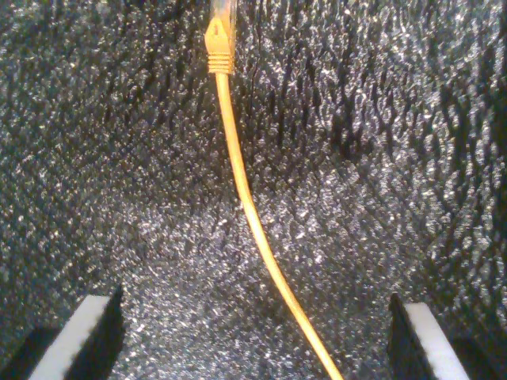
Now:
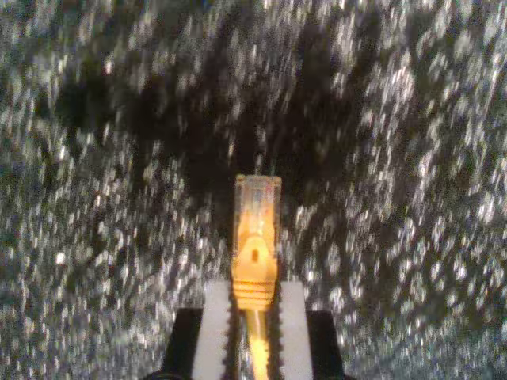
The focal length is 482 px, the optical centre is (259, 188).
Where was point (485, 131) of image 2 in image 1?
out of view
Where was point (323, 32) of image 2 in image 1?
out of view
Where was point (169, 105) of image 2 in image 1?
out of view
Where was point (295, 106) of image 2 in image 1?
out of view
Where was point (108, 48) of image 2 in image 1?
out of view
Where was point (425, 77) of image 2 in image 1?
out of view
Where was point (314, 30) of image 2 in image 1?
out of view
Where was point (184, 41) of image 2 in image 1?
out of view
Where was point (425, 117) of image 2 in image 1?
out of view
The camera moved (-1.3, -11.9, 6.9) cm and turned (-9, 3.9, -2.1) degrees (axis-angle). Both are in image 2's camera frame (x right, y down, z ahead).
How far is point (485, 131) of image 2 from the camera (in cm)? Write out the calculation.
Same point in image 1: out of view, so can't triangulate
Estimated depth ≈ 15.8 cm
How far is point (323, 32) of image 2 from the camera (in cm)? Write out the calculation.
Same point in image 1: out of view, so can't triangulate
Estimated depth ≈ 13.6 cm
